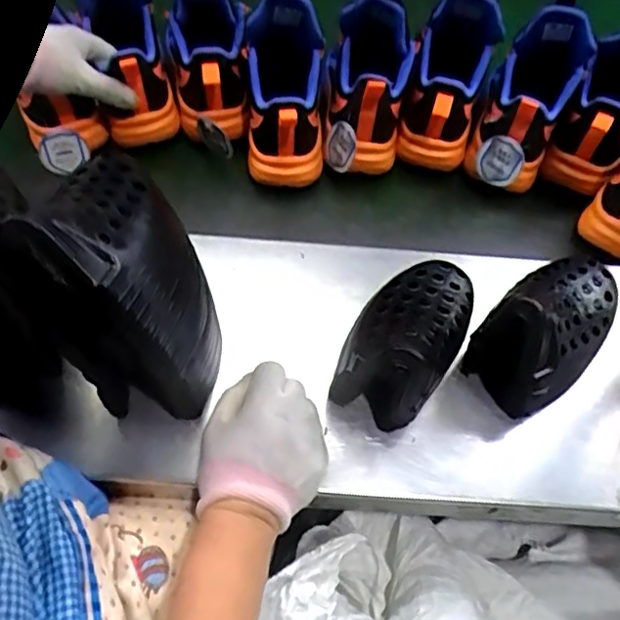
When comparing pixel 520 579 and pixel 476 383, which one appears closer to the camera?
pixel 476 383

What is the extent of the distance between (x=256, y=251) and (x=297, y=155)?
0.12 meters

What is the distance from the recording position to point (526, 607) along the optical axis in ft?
1.97

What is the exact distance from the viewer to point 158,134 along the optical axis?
0.70 metres

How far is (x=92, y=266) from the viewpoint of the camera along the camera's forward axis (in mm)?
367

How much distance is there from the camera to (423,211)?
673mm

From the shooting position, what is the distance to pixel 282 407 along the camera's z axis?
438mm

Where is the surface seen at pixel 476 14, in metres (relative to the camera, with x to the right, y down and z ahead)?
(0.171, -0.303, 0.631)

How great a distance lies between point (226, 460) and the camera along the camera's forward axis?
428 millimetres

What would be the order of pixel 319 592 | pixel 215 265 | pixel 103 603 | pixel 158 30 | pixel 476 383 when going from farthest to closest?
1. pixel 158 30
2. pixel 215 265
3. pixel 476 383
4. pixel 319 592
5. pixel 103 603

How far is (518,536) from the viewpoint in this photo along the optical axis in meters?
0.72

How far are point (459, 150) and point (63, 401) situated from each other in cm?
47.6

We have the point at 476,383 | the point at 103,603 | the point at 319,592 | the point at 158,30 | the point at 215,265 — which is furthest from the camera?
the point at 158,30

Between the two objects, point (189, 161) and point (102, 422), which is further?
point (189, 161)

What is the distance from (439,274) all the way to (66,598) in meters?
0.35

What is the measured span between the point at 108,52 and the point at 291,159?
0.718 ft

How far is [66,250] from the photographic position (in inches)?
14.09

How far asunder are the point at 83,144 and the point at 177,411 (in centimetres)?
33.7

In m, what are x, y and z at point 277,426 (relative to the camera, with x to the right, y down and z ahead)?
(-0.023, 0.083, 0.429)

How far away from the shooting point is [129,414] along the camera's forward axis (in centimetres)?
48.2

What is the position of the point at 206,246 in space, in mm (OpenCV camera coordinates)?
(-101, -62, 592)

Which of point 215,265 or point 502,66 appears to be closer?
point 215,265

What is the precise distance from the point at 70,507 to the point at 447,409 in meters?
0.30
